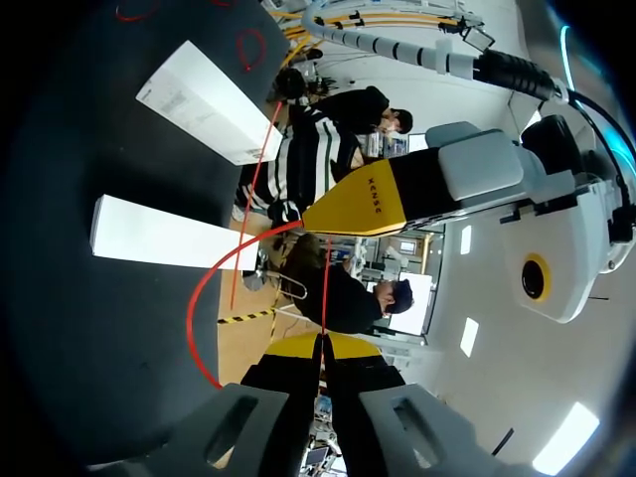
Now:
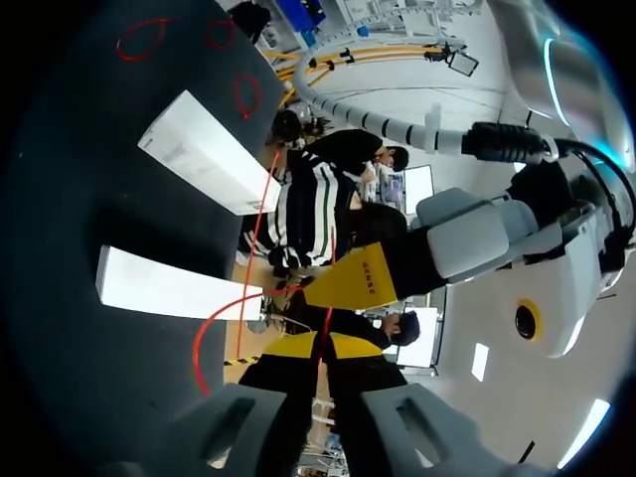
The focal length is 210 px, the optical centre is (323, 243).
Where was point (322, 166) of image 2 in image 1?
[325, 121]
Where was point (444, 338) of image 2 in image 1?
[436, 309]
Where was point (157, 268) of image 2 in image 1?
[150, 216]
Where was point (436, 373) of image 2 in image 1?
[426, 342]
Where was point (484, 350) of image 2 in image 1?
[474, 325]
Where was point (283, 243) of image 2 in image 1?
[283, 197]
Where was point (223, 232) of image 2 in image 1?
[220, 183]
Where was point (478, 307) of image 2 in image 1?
[472, 282]
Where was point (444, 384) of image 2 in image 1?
[433, 355]
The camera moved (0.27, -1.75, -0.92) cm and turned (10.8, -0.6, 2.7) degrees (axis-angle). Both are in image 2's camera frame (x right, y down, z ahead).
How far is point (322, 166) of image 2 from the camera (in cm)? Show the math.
Same point in image 1: (325, 121)
Lens distortion: too large to triangulate
Depth by eye ~ 85.5 cm
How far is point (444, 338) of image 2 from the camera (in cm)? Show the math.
Same point in image 1: (436, 309)
Lens distortion: too large to triangulate
Depth by eye ~ 435.4 cm
